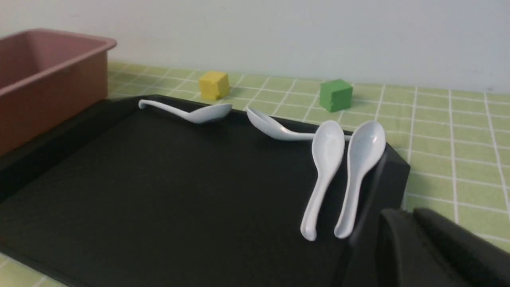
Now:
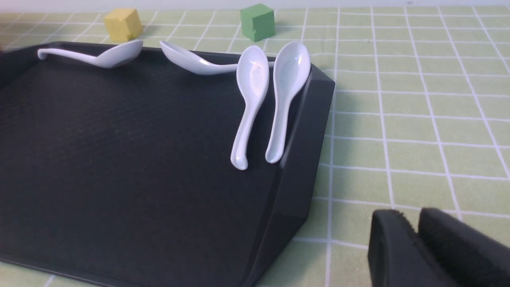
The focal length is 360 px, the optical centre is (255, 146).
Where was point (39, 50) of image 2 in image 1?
[140, 100]
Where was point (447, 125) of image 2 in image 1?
out of view
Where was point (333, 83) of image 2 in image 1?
[408, 166]
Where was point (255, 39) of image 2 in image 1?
[332, 110]
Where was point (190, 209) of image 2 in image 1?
[259, 272]
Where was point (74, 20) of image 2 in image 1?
[170, 75]
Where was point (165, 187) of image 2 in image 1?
[238, 246]
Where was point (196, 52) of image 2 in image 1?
[276, 118]
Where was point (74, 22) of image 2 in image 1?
[170, 77]
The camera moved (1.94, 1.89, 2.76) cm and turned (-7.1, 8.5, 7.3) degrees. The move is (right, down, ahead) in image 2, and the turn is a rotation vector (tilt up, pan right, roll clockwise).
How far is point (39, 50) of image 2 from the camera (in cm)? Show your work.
Same point in image 1: (140, 100)
Lens distortion: small
With the camera's turn undone = (140, 100) rotated by (7.1, -8.5, -7.3) degrees = (66, 69)
Parallax in x = 66 − 39 = 27 px
Pixels from centre = 66 − 255 = -189 px
Depth = (focal length × move right − pixels from centre × move ahead) ÷ parallax = (360 × 1.94 − (-189) × 2.76) ÷ 27 = (698.4 − (-521.64)) ÷ 27 = 1220.04 ÷ 27 = 45.2 cm
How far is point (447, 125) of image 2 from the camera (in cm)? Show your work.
Same point in image 1: out of view, so can't triangulate
Depth by eye ≈ 32.3 cm
